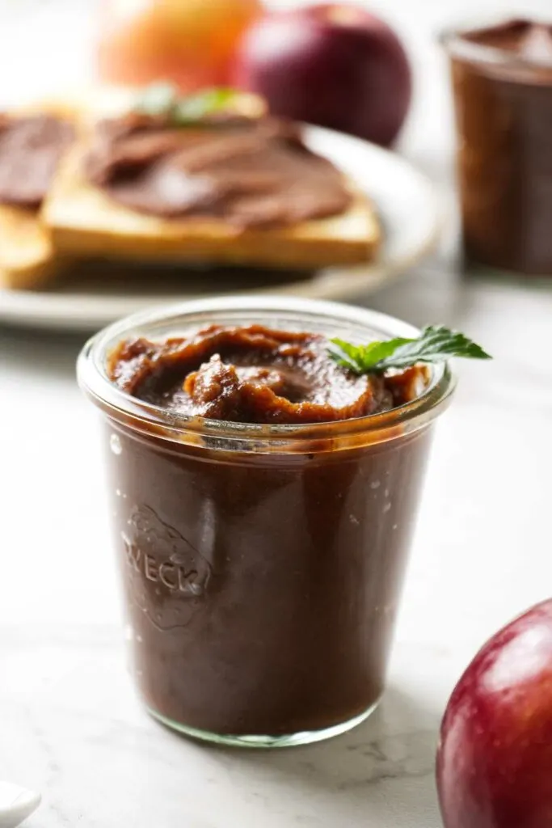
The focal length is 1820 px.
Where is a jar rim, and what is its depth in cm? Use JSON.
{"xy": [252, 432], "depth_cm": 40.1}
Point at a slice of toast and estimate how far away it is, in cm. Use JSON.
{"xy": [199, 236], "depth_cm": 66.1}
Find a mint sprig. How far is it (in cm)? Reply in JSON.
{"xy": [406, 351], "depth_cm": 43.8}
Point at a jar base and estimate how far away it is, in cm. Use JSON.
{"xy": [261, 738], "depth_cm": 43.7}
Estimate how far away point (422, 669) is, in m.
0.471
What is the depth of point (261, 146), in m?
0.729
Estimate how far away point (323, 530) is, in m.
0.417
